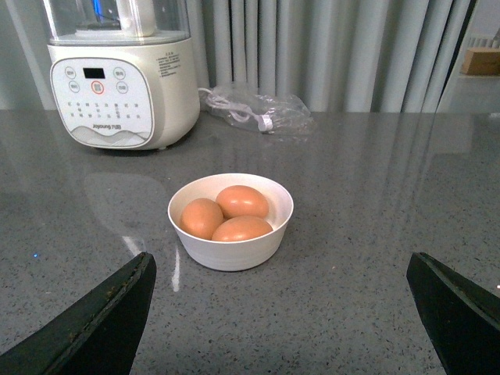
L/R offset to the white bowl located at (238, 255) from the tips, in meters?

0.018 m to the left

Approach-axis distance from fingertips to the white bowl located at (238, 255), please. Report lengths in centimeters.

approx. 12.2 cm

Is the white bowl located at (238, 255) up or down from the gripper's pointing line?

down

